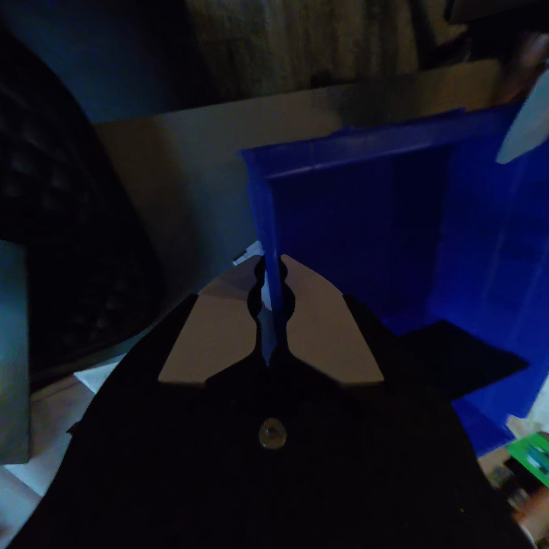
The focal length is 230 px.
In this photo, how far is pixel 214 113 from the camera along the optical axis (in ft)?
0.498

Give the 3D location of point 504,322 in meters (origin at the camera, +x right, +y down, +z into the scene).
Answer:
(0.201, 0.042, 0.201)

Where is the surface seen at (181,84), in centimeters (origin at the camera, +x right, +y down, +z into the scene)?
(-8.8, -17.9, 21.8)

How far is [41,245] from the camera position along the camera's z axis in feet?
0.430

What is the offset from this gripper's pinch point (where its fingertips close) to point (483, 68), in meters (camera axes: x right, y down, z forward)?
(0.191, -0.175, 0.065)

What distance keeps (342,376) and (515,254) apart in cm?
20.9

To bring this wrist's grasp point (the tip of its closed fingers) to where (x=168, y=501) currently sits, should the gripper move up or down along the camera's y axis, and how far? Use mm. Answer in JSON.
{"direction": "down", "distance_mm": 50}

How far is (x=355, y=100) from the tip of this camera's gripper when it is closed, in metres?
0.146

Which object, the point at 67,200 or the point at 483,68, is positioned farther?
the point at 483,68

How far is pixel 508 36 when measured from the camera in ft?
0.450

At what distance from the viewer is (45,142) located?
11.7 centimetres

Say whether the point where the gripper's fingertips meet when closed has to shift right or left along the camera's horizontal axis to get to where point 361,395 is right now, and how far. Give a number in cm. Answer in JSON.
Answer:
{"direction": "right", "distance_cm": 2.4}

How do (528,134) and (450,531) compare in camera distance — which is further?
(528,134)

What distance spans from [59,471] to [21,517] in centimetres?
28.8

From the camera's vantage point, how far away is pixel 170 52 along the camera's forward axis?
20.6 cm

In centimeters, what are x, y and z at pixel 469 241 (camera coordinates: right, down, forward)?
(17.5, -3.0, 20.7)

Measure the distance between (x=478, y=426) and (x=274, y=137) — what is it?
1.110 feet

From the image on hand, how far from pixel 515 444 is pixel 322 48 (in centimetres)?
118.1

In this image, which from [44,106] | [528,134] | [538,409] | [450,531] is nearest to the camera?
[450,531]

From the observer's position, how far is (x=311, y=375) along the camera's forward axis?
67mm

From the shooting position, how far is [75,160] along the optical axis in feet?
0.405

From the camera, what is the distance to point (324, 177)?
0.182 metres

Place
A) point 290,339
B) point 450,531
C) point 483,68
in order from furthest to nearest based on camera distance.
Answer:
point 483,68
point 290,339
point 450,531

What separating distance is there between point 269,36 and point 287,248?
86.4 centimetres

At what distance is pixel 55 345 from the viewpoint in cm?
15.1

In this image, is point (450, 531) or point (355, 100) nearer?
point (450, 531)

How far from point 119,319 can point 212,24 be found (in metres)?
0.883
